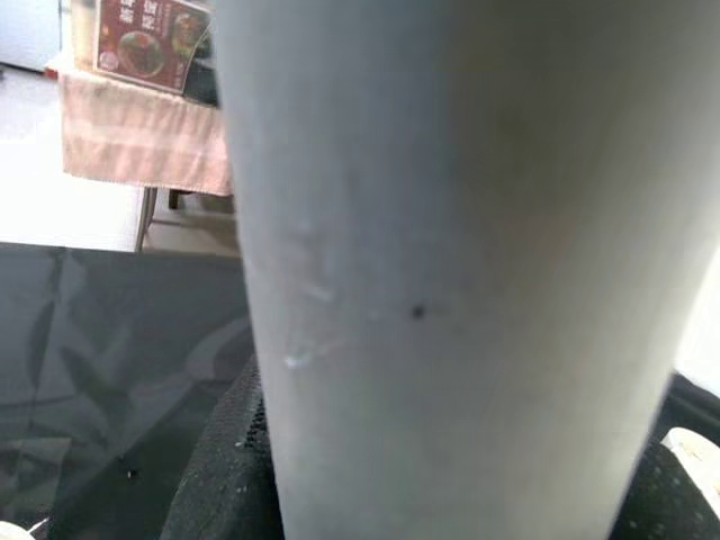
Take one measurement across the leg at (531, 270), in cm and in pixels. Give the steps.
Real span ≈ 5.6 cm
Edges: (244, 270), (705, 270)
Span in pixels = 705 − 244 = 461 px
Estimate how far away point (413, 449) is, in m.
0.06
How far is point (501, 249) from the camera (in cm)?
4.6
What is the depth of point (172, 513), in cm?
6.1
